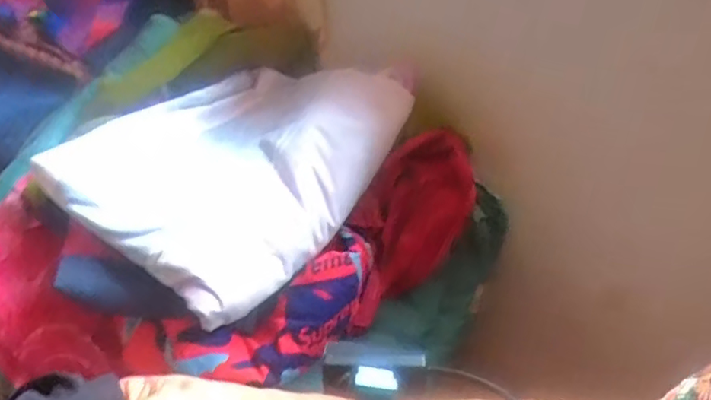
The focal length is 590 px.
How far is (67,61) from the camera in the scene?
858mm

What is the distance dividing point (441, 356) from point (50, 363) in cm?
50.3

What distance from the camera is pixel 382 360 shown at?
15.12 inches

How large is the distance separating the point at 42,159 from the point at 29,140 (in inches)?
9.21

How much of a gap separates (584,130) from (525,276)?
0.250m

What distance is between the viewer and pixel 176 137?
82.7cm

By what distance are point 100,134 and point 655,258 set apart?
0.756 m

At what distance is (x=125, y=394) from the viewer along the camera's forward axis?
34.2cm

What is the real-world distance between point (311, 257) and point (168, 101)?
337 millimetres

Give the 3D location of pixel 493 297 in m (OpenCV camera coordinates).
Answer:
(0.201, 0.142, 0.851)

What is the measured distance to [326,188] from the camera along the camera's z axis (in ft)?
2.271

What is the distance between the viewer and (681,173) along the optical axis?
0.668 meters

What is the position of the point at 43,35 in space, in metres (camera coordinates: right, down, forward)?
(-0.451, -0.238, 0.846)

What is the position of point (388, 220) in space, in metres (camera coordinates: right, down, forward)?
(0.044, 0.028, 0.778)

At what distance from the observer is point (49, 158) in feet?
2.199

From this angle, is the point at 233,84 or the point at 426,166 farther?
the point at 233,84

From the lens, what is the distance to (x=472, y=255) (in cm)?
78.3

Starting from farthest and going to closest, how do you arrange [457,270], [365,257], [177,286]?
[457,270]
[365,257]
[177,286]

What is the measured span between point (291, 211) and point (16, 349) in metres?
0.380

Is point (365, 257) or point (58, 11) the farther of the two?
point (58, 11)

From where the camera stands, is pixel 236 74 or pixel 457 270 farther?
pixel 236 74

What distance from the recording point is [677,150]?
63.5cm

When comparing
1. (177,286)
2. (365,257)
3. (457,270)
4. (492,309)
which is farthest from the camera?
(492,309)
